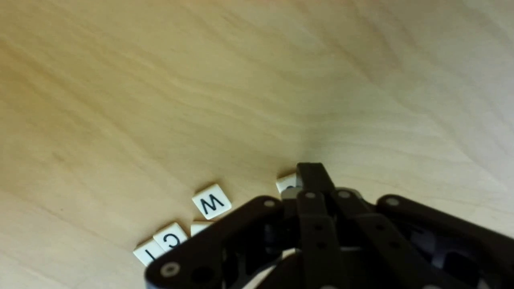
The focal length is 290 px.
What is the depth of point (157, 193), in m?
0.186
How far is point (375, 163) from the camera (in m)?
0.174
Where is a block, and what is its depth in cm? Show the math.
Location: (211, 201)
Edge pixels: (200, 210), (224, 193)
Apparent size = √((224 − 200)² + (210 − 193)²) = 29 px
Actual size ≈ 1.9 cm
Distance = focal length × actual size ÷ apparent size = 290 × 1.9 ÷ 29 = 19.0 cm
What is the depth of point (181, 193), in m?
0.185
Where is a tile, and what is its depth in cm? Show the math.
Location: (170, 237)
Edge pixels: (158, 244), (182, 229)
Apparent size = √((182 − 158)² + (244 − 229)²) = 28 px
Actual size ≈ 1.9 cm
Distance = focal length × actual size ÷ apparent size = 290 × 1.9 ÷ 28 = 19.7 cm
